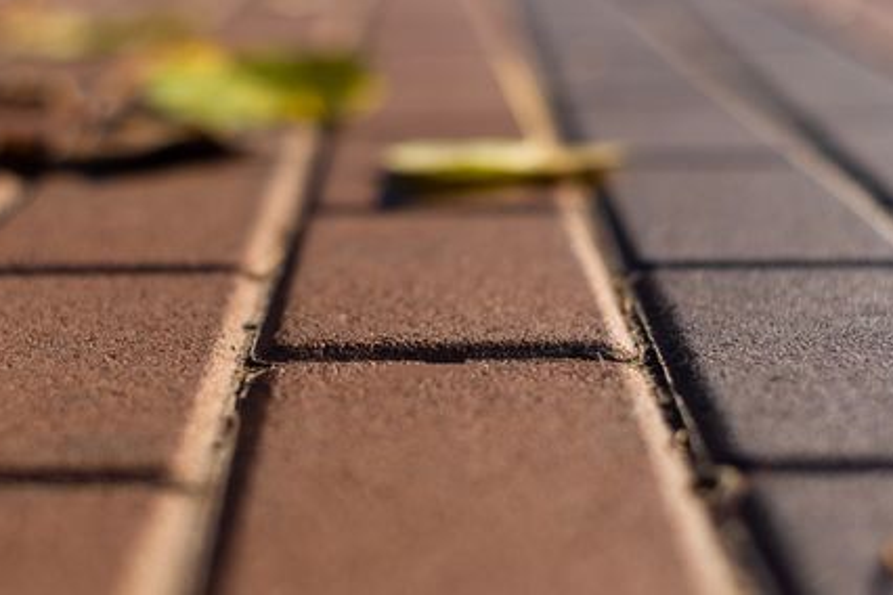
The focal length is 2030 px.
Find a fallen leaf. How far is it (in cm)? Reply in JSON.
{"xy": [495, 162], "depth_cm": 77.2}
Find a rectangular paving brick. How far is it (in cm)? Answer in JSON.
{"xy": [437, 288], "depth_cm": 66.9}
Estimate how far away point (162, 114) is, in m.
0.89
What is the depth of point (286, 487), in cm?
55.0
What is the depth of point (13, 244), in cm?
71.3
